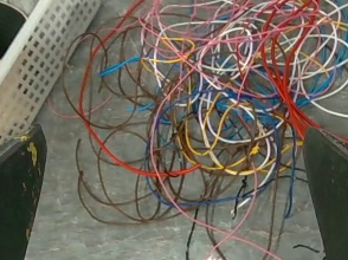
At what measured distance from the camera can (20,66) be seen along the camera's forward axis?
1.413ft

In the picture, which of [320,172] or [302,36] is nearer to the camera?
[320,172]

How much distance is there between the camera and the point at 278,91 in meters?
0.376

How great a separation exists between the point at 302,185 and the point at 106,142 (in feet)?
0.625

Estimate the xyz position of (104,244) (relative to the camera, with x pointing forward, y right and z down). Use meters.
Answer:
(0.421, -0.061, 0.099)

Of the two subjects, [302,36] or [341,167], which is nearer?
[341,167]

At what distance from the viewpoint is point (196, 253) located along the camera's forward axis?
38.6 centimetres

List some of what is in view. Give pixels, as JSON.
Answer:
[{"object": "cables", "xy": [277, 65]}]

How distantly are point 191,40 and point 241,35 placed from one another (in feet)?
0.173

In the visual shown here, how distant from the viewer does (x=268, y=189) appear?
380mm

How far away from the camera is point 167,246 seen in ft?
1.307

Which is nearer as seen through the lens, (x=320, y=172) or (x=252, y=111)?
(x=320, y=172)

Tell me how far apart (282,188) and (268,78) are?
92mm

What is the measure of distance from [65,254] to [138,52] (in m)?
0.210

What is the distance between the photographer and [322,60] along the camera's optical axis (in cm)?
39.9

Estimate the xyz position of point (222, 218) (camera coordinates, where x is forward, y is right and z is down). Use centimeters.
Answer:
(38.7, 4.0, 7.1)

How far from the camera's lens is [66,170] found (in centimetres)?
46.5

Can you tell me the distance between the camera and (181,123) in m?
0.421
